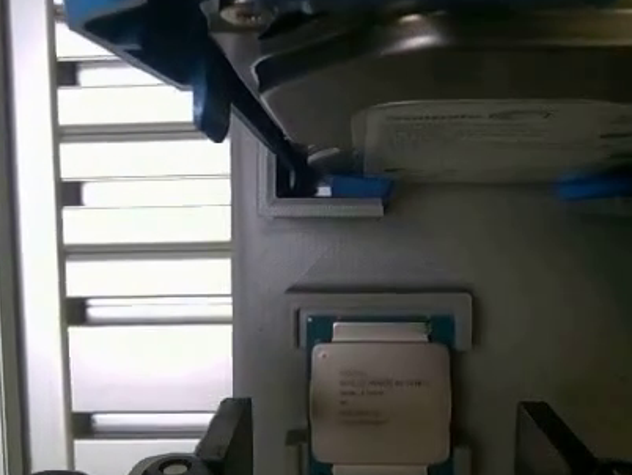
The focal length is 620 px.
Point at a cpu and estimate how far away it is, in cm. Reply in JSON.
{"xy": [378, 403], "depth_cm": 18.5}
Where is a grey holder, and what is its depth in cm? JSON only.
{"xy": [584, 324], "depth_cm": 19.5}
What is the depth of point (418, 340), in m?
0.186
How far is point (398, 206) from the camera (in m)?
0.196
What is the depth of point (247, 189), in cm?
19.8
